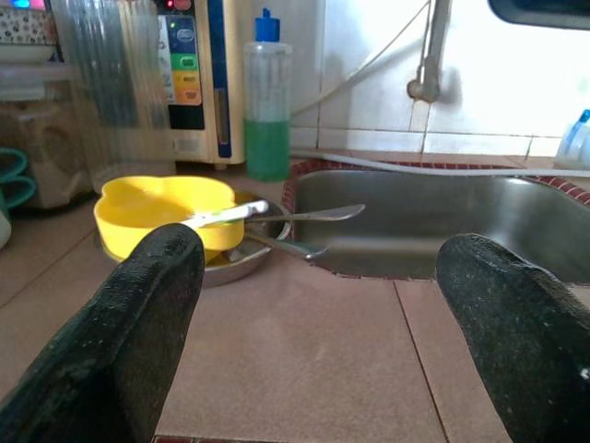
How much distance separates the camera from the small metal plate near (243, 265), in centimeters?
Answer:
Approximately 28.4 cm.
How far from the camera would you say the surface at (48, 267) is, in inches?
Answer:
I'd estimate 11.9 in.
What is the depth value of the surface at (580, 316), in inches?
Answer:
Roughly 2.5 in from the viewpoint.
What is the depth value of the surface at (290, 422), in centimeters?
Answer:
The depth is 18.7 cm.
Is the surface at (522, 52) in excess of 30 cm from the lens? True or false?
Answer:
True
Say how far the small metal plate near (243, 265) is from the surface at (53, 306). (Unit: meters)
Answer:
I'd say 0.136 m.
